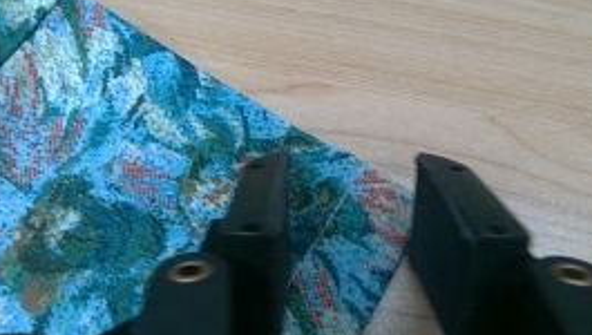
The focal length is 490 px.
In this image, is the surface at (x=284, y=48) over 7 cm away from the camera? Yes.
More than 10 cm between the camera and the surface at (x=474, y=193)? No.
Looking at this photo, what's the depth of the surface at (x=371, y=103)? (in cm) 13.1 cm.
